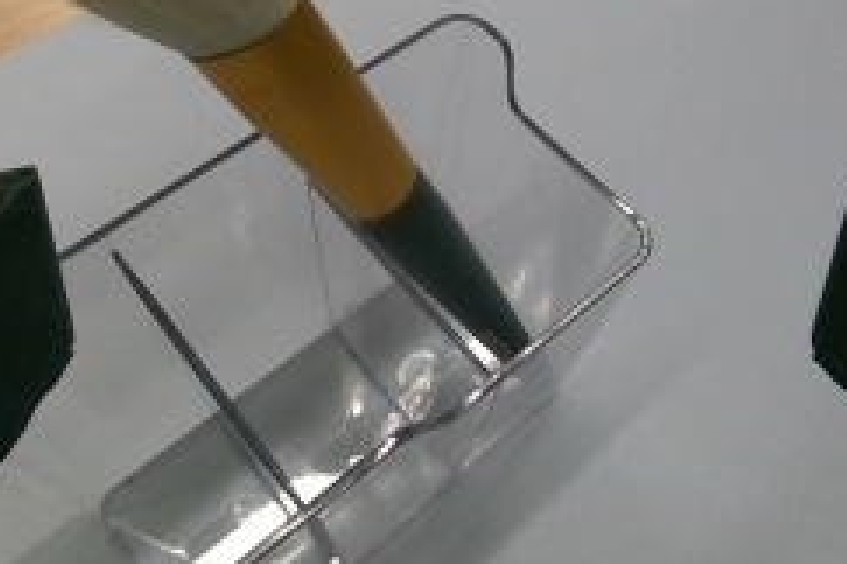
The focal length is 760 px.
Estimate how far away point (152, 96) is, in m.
0.272
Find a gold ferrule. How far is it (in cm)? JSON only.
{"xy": [288, 78], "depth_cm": 11.7}
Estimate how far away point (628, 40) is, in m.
0.287
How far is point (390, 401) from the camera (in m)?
0.220
